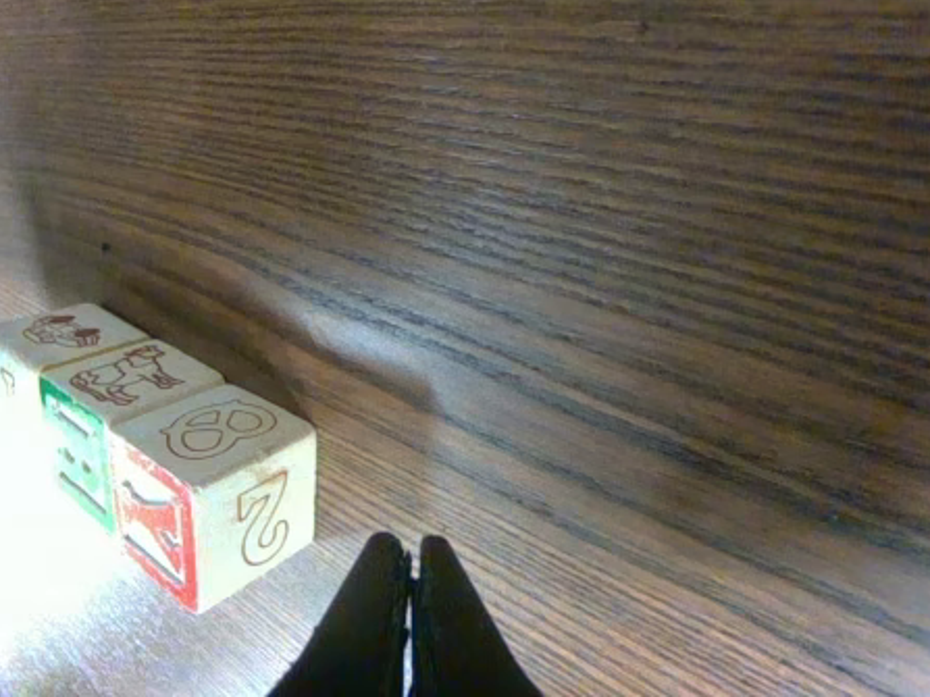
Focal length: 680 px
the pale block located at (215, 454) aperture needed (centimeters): 4
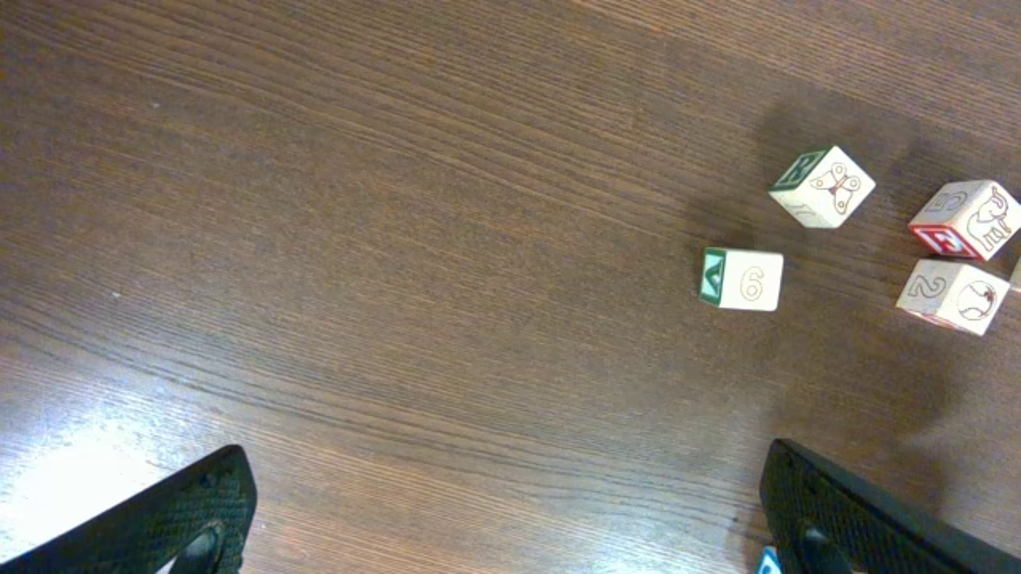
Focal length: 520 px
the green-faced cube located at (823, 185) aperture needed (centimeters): 4
